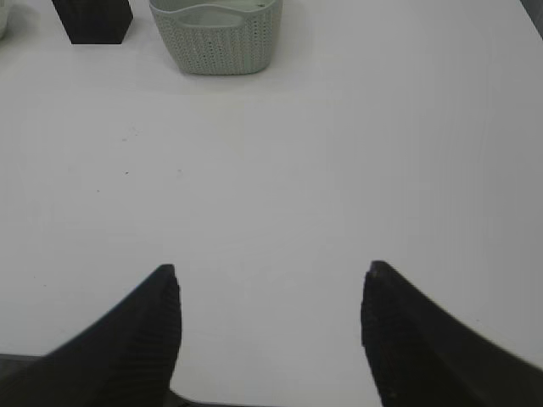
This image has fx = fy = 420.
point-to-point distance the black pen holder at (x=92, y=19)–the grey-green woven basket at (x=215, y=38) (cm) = 20.0
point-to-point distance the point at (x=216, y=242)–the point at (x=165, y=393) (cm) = 27.9
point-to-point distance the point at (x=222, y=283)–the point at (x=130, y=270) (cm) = 8.4
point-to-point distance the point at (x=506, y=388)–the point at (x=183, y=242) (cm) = 34.3
